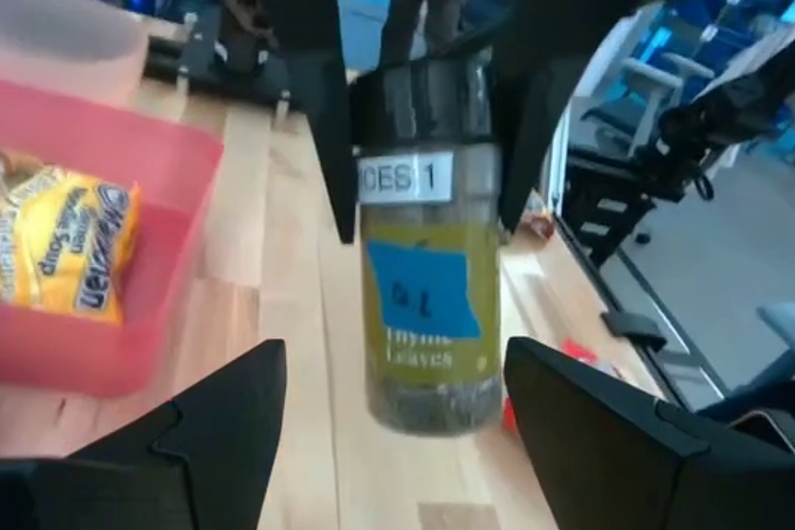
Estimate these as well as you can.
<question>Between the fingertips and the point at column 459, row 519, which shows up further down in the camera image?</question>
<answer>The point at column 459, row 519 is further down in the camera image.</answer>
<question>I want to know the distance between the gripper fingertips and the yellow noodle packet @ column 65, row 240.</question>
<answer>Distance is 0.23 metres.</answer>
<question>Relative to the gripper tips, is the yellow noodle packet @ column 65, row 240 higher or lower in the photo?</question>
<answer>In the photo, the yellow noodle packet @ column 65, row 240 appears higher than the gripper tips.</answer>
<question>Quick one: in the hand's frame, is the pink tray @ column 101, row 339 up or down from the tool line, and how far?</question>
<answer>Move 0.04 metres down.</answer>
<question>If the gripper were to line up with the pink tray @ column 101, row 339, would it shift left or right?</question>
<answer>Left, judging by the image.</answer>
